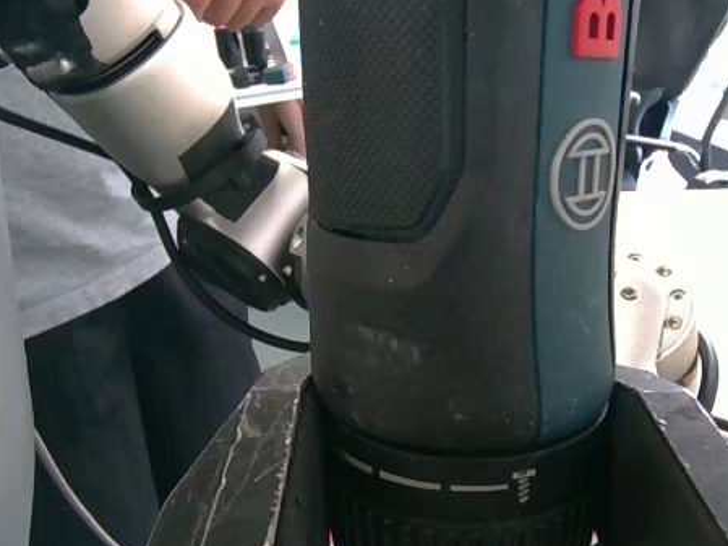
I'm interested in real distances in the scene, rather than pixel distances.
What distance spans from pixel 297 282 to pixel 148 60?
10.9 cm

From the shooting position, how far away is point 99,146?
11.02 inches

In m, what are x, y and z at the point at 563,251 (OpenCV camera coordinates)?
(0.021, -0.002, 0.065)

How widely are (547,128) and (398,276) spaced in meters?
0.021

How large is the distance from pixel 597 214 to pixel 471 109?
0.059ft

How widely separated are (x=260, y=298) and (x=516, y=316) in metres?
0.243

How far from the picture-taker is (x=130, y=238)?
551mm

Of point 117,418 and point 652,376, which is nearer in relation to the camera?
point 652,376

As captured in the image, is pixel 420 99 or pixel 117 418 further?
pixel 117 418

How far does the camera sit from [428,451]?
7.0 centimetres

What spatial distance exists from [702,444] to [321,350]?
0.044m

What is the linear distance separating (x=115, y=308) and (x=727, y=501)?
0.598 metres

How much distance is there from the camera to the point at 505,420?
6.7cm

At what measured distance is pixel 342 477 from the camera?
0.257ft

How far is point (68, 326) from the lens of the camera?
55.1 centimetres

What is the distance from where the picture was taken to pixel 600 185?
65 mm

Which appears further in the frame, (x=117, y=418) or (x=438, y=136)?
(x=117, y=418)

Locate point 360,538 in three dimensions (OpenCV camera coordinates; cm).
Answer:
(0.0, 3.4, 8.0)

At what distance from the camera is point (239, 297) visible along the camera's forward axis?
1.014ft

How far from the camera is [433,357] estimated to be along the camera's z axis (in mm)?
66

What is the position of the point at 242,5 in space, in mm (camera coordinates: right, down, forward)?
(-86, -190, 465)
